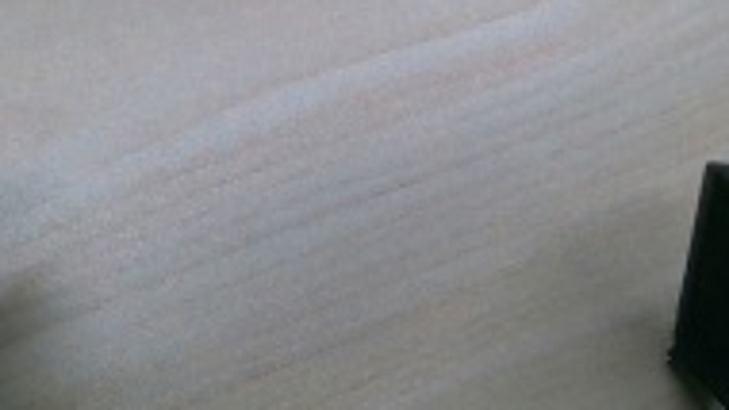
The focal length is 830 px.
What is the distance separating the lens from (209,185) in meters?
0.12

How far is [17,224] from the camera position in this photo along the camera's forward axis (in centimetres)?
11.6

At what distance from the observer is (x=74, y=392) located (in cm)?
10.8

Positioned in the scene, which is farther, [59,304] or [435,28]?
[435,28]

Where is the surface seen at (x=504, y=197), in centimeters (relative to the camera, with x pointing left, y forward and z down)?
(-2.0, 12.9, -0.1)

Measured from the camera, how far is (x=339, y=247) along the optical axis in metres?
0.12

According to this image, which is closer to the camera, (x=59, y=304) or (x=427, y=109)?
(x=59, y=304)

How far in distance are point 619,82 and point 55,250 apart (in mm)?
92

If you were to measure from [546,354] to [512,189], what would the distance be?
2.5 cm

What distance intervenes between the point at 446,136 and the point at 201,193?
39mm

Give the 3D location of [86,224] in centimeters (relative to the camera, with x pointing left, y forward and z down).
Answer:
(4.1, 11.7, 0.3)

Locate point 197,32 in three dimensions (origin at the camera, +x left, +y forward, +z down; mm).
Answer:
(27, 133, -28)

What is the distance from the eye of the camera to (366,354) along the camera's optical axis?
0.381ft

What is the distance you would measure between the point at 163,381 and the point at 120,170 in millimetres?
32

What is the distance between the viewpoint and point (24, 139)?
0.398 ft

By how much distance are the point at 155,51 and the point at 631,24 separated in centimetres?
7.9

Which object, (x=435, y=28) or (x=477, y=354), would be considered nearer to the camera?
(x=477, y=354)

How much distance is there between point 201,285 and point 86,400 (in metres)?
0.02

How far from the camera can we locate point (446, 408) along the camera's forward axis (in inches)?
4.52

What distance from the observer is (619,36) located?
14.3cm

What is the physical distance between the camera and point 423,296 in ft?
0.40
